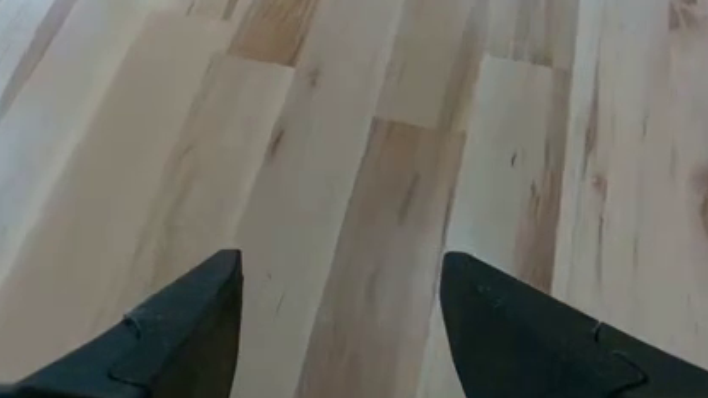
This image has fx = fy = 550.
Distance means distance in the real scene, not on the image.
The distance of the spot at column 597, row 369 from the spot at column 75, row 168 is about 243mm.
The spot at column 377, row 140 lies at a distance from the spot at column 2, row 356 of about 183mm.
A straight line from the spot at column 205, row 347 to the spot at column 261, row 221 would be 166mm long.
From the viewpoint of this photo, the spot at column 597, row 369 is 66mm away.
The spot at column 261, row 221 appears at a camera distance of 239mm.
